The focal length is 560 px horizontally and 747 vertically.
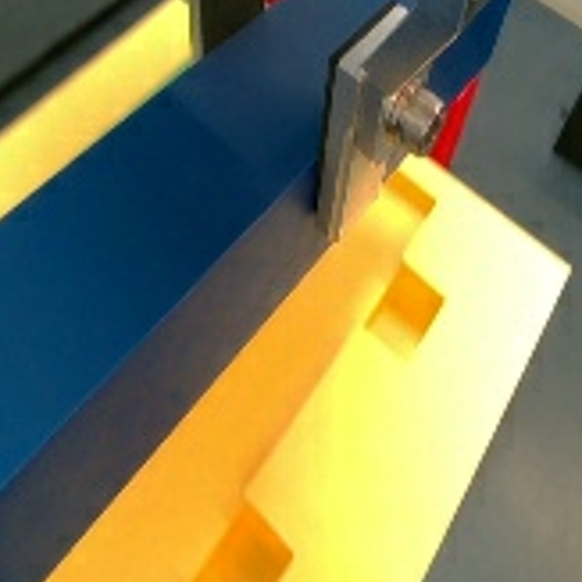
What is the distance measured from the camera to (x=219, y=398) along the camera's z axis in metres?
0.219

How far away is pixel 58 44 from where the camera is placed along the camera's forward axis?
35.3 cm

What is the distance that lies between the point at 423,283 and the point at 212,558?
11.9 cm

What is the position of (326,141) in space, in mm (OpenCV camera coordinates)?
(7, -24, 119)

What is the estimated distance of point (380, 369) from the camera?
0.722 ft

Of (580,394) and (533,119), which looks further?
(533,119)

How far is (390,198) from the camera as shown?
271mm

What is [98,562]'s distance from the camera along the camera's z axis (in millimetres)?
191

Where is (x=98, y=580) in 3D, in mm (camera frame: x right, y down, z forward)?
(-66, 74, 188)

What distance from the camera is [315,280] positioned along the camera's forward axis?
246 millimetres

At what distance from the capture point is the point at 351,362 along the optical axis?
0.220m

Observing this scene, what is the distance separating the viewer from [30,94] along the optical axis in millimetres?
337

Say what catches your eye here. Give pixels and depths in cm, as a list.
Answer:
- blue bar (141, 312): 10.0 cm

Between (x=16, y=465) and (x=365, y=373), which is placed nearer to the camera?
(x=16, y=465)

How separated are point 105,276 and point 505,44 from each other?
1.232 feet

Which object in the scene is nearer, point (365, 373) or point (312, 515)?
point (312, 515)

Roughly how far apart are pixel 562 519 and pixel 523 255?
90mm

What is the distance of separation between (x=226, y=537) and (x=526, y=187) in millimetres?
243
